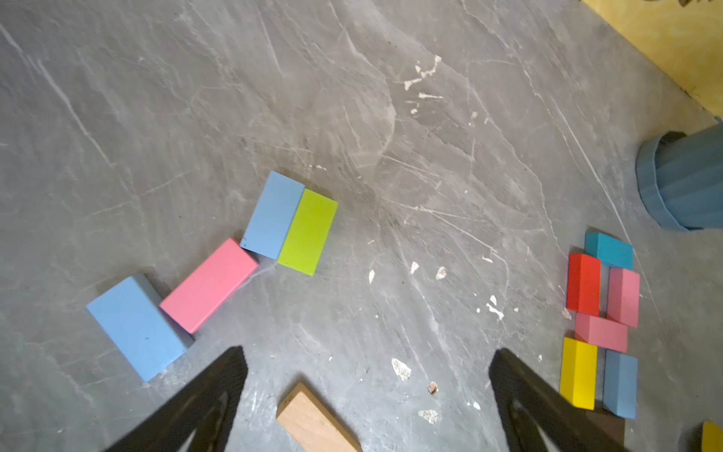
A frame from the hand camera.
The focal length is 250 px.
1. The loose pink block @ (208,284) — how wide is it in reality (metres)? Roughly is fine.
0.03 metres
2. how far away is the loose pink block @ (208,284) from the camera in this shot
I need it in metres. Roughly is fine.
0.18 metres
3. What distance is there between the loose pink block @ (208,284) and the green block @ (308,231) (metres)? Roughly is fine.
0.08 metres
